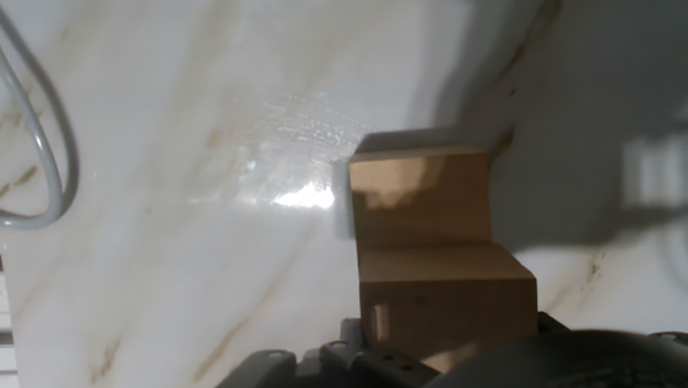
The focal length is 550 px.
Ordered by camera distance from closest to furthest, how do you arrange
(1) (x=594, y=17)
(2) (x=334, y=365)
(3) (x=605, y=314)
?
(2) (x=334, y=365) → (1) (x=594, y=17) → (3) (x=605, y=314)

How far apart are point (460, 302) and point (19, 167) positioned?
0.261 metres

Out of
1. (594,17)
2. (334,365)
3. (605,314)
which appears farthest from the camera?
(605,314)

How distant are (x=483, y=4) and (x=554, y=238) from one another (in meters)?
0.130

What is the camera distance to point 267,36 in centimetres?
29.2

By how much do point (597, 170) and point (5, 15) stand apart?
324 mm

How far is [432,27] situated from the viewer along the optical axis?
0.942 ft

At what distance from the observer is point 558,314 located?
30.8 cm

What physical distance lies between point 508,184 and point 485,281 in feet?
0.459

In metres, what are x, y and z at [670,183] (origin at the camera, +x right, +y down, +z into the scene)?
(0.172, -0.005, 0.293)

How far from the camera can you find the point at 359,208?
0.799ft

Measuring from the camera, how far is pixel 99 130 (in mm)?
304

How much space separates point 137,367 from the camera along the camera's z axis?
12.81 inches

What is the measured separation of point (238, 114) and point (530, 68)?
0.509 ft

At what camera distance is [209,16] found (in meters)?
0.292

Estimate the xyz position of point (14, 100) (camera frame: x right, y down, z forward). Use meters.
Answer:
(-0.179, -0.051, 0.304)

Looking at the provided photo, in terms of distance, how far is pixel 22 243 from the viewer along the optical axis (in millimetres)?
317

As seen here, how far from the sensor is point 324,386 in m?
0.131

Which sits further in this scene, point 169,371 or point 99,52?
point 169,371

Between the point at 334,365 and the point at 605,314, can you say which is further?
the point at 605,314

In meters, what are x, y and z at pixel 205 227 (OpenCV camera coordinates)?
(-0.077, 0.019, 0.310)

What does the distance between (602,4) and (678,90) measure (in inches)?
2.34

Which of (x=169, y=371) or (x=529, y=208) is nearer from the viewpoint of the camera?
(x=529, y=208)
